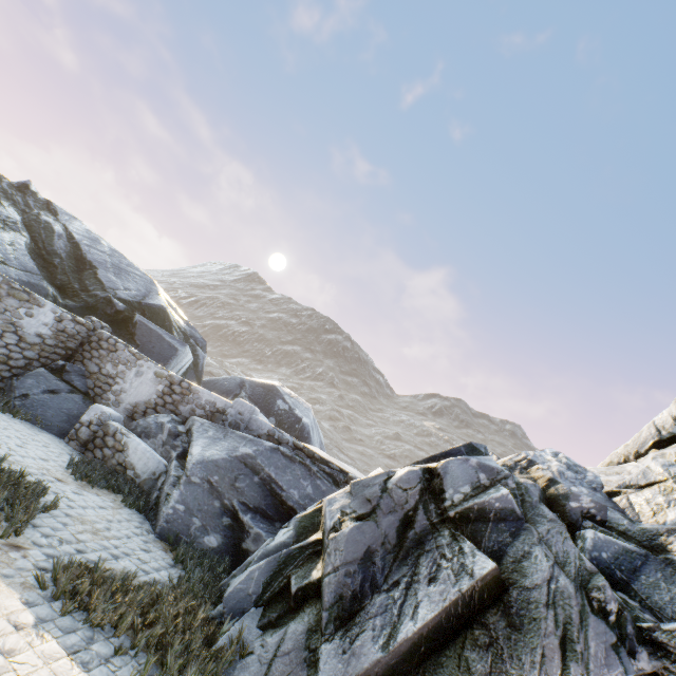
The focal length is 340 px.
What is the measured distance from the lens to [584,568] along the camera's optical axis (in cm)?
405

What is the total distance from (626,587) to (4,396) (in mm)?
13651

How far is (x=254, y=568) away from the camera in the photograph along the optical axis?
5402 mm

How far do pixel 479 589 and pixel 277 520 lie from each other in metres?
5.16

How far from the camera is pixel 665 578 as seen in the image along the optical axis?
4.02 m

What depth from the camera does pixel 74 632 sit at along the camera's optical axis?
146 inches

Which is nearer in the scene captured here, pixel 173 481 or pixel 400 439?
pixel 173 481

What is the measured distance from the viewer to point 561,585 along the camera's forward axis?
12.6 ft

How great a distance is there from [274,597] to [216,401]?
20.0ft

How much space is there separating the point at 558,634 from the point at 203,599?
4.66m

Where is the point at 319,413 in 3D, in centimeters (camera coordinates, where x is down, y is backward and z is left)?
(1319, -5903, 323)

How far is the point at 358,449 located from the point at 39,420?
1789 inches

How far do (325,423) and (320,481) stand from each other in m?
47.4

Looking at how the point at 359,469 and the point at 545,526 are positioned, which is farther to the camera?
the point at 359,469

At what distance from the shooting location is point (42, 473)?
6.79m

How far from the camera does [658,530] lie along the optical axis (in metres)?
4.37

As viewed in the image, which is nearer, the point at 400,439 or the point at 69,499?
the point at 69,499

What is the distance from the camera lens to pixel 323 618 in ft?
13.9

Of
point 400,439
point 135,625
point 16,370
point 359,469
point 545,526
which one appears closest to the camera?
point 135,625

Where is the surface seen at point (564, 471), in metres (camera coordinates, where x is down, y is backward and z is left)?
(2.27, -5.74, -3.85)

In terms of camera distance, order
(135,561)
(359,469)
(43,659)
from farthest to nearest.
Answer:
(359,469), (135,561), (43,659)

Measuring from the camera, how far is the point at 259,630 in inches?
185

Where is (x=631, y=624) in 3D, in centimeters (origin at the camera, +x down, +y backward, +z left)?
(302, -356, -308)
